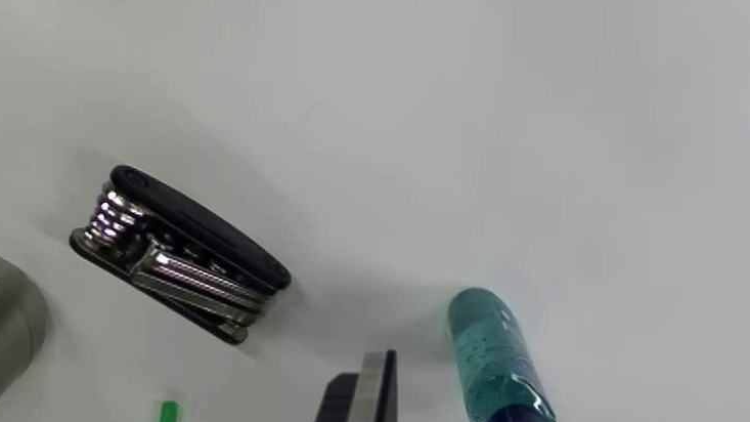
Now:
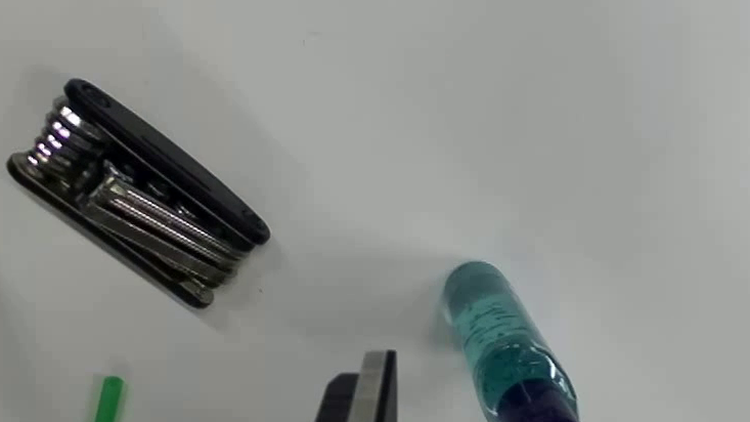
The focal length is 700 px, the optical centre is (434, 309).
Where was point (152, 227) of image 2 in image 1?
[190, 285]
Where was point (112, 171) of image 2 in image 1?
[153, 243]
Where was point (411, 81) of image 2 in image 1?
[404, 138]
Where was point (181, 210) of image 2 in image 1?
[213, 267]
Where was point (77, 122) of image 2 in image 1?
[122, 202]
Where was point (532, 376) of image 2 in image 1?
[515, 401]
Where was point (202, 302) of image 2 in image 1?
[237, 340]
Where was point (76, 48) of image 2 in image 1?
[109, 129]
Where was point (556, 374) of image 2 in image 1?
[536, 399]
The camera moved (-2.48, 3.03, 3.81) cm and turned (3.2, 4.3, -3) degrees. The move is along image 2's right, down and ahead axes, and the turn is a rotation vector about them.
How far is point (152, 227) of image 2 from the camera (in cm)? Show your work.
Match in image 1: (190, 285)
Lens distortion: small
Without the rotation = (190, 285) rotated by (-3.2, -4.3, 3) degrees = (130, 309)
Parallax in y = 309 - 227 = 82 px
Pixels from centre = 309 - 309 = 0 px
Depth = (focal length * move down - pixels from centre * move ahead) / parallax = (700 * 3.03 - 0 * 3.81) / 82 = (2121 - 0) / 82 = 2121 / 82 = 25.9 cm
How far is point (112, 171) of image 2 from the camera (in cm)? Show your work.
Match in image 1: (153, 243)
Lens distortion: small
Without the rotation = (153, 243) rotated by (-3.2, -4.3, 3) degrees = (94, 264)
Parallax in y = 264 - 171 = 93 px
Pixels from centre = 264 - 309 = -45 px
Depth = (focal length * move down - pixels from centre * move ahead) / parallax = (700 * 3.03 - (-45) * 3.81) / 93 = (2121 - (-171.45)) / 93 = 2292.45 / 93 = 24.6 cm
